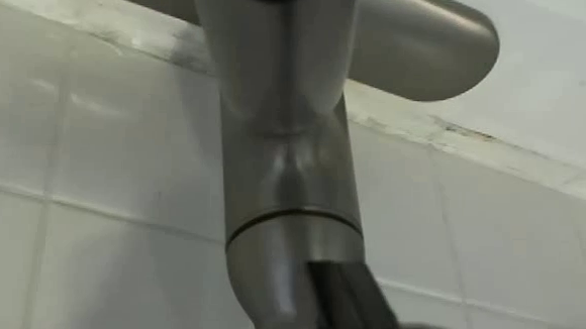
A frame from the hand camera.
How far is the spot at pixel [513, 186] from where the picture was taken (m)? Somewhere near 0.480 m.
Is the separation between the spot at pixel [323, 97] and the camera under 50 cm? Yes.
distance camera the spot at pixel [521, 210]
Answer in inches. The spot at pixel [521, 210] sits about 18.5 in away.
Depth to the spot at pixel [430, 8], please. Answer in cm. The spot at pixel [430, 8] sits about 38.1 cm away.
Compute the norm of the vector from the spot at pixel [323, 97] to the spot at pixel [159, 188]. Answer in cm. ~16.3 cm
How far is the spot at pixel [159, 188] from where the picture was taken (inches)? Approximately 13.2 in.
